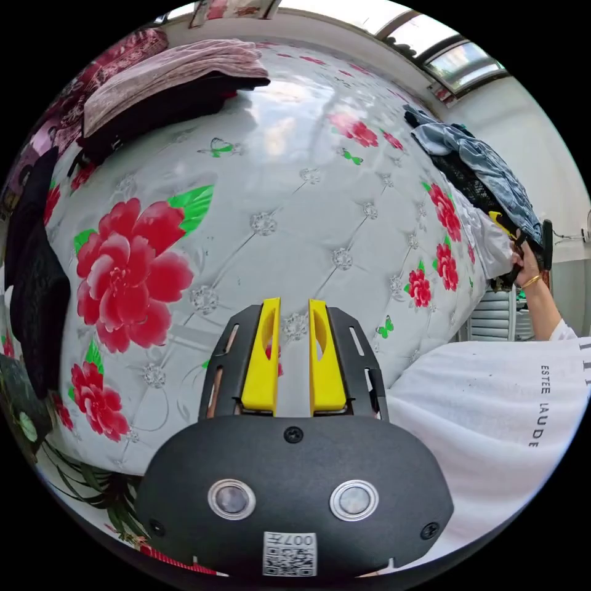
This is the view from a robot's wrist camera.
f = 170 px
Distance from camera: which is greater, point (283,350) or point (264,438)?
Point (283,350), I'd say.
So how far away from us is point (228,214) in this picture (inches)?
Estimated at 7.8 inches.
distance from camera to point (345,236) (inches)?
Maybe 9.7 inches.
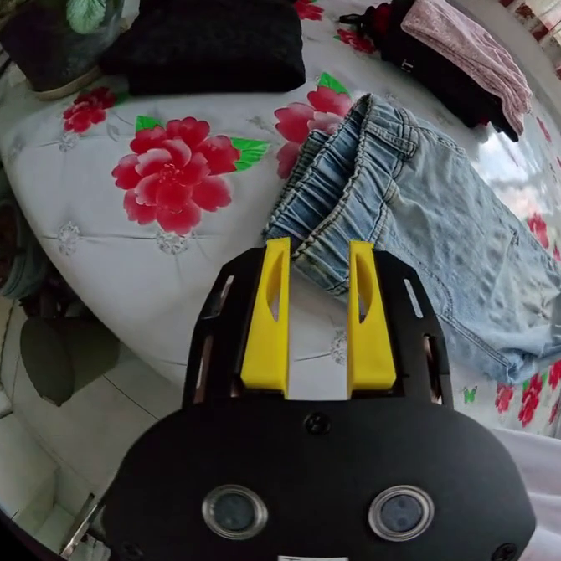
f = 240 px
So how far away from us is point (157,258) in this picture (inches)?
Estimated at 8.2 inches.
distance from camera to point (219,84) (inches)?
Maybe 8.7 inches.
